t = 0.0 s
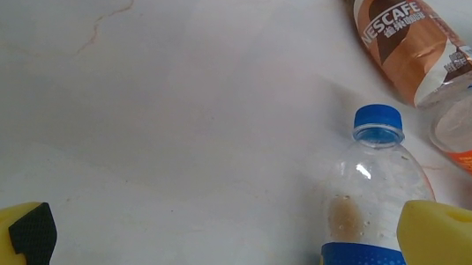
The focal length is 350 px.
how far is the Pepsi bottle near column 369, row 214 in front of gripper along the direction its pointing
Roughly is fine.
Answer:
8 cm
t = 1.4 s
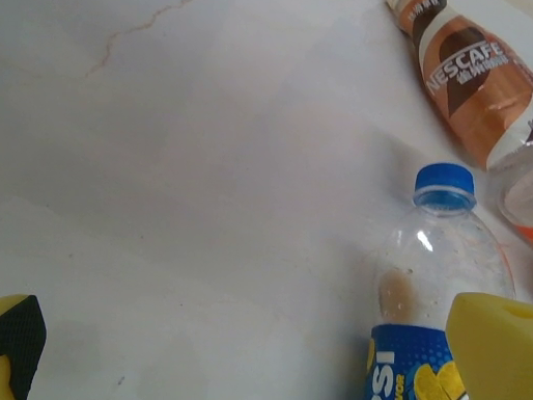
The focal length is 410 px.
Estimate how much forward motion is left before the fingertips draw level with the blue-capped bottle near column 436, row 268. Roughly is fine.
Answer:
9 cm
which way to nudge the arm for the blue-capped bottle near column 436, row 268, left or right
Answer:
right
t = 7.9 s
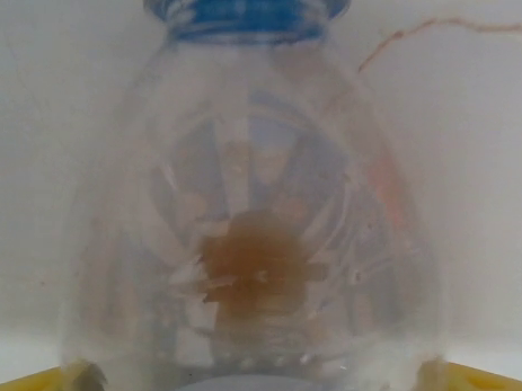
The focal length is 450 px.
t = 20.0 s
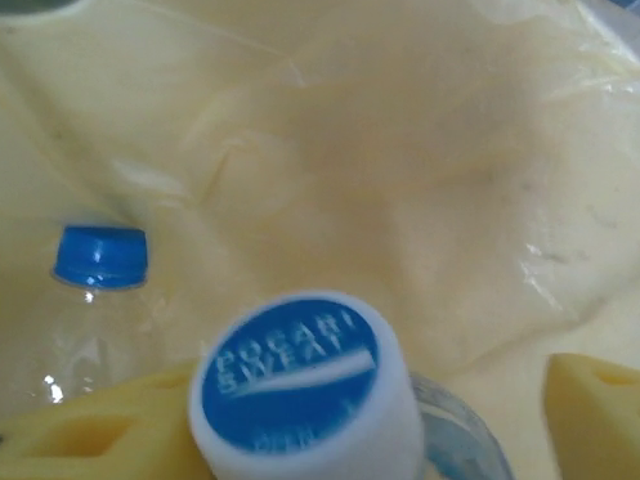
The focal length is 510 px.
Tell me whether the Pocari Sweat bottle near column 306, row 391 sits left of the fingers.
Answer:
yep
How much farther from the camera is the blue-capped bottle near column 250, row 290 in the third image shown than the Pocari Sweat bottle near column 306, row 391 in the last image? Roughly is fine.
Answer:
4 cm
